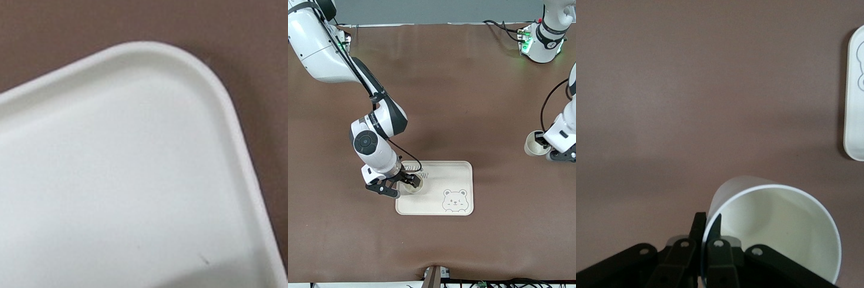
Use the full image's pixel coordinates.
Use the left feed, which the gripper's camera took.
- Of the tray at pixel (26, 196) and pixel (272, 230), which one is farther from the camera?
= tray at pixel (26, 196)
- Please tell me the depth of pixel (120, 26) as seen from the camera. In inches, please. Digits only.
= 8.0
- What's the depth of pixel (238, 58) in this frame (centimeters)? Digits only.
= 18.9
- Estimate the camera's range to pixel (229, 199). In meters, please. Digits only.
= 0.182
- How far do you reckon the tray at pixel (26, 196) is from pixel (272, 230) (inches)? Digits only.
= 3.6
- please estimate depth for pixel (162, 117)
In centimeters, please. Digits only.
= 19.2
